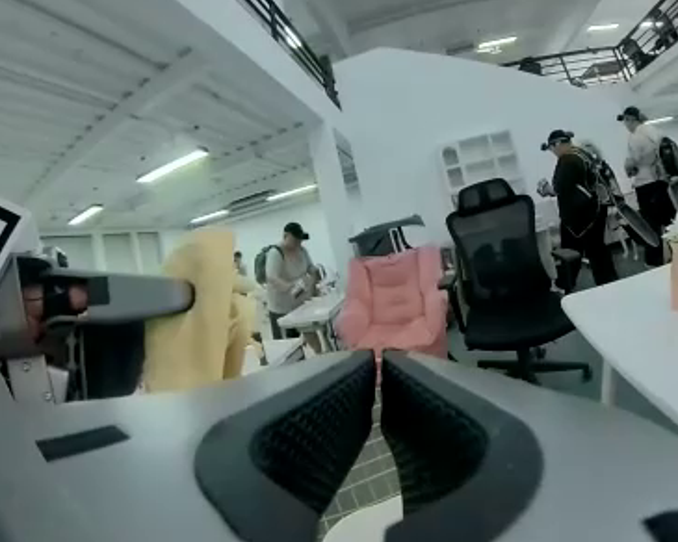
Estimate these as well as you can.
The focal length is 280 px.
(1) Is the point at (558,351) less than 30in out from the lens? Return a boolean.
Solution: False
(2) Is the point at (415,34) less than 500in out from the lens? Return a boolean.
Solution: True
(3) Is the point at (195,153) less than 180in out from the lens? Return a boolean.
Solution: True
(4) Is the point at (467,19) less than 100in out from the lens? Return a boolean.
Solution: False
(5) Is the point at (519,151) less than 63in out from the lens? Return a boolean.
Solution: False
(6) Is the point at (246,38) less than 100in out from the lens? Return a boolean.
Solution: True
